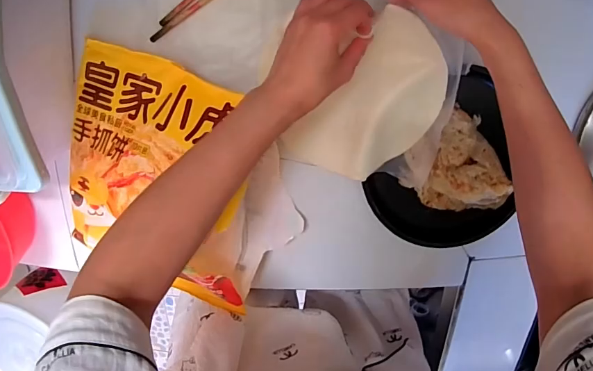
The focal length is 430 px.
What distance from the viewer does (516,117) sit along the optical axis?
282mm

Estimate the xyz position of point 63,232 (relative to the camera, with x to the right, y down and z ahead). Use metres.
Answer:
(-0.329, 0.072, 0.536)

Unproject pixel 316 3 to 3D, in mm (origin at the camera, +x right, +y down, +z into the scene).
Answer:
(17, -152, 333)

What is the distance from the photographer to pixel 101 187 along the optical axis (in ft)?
1.391

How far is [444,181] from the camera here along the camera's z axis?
0.464 m

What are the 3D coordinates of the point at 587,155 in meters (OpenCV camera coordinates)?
(0.377, -0.030, 0.458)

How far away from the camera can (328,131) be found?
1.476 feet

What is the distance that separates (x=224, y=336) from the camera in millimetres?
448

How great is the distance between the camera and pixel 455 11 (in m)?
0.301

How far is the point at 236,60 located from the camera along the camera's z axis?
0.433 meters

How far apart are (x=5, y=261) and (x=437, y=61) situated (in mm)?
596

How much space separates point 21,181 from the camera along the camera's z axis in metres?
0.348

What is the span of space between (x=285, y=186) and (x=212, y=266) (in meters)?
0.125

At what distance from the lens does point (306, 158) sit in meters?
0.469

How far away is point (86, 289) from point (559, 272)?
332 mm
